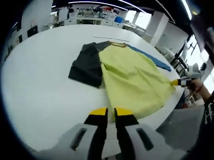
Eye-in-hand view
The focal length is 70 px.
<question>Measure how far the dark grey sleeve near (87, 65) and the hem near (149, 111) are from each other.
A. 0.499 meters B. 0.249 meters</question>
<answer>B</answer>
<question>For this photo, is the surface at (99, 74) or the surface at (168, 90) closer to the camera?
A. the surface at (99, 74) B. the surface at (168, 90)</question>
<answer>A</answer>
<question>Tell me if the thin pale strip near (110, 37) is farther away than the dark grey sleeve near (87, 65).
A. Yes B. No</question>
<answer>A</answer>
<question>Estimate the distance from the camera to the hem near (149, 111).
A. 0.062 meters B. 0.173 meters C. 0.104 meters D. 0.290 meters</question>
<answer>B</answer>
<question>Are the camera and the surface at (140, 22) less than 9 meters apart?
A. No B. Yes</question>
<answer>B</answer>
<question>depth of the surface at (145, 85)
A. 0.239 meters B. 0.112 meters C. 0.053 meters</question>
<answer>A</answer>
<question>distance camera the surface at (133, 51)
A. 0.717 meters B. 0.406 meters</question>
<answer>B</answer>
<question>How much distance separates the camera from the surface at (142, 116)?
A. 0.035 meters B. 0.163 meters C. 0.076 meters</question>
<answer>B</answer>
